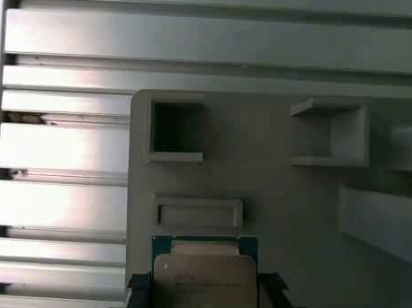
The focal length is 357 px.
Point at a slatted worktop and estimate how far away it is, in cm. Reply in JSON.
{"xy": [166, 29], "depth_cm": 24.4}
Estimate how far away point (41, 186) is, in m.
0.244
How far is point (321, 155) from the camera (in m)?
0.237
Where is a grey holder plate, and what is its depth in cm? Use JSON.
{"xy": [291, 200], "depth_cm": 23.7}
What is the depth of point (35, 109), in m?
0.245
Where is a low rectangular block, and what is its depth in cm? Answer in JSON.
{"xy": [196, 211], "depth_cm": 22.5}
